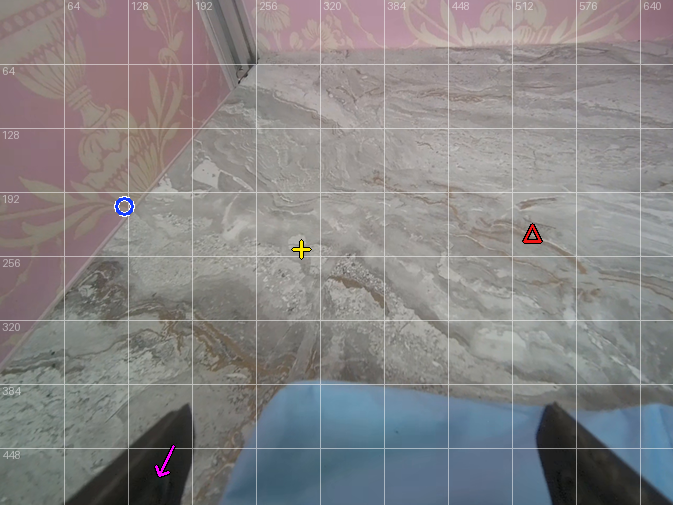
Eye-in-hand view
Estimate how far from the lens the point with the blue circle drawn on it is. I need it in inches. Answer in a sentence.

The point with the blue circle drawn on it sits 13.6 inches from the camera.

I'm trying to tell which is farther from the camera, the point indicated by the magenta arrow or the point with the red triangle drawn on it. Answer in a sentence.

Comparing the point indicated by the magenta arrow with the point with the red triangle drawn on it, the object at greater depth is the point with the red triangle drawn on it.

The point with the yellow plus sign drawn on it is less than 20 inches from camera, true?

Yes.

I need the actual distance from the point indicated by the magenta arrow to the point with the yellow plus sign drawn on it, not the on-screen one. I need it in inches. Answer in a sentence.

The distance of the point indicated by the magenta arrow from the point with the yellow plus sign drawn on it is about 5.5 inches.

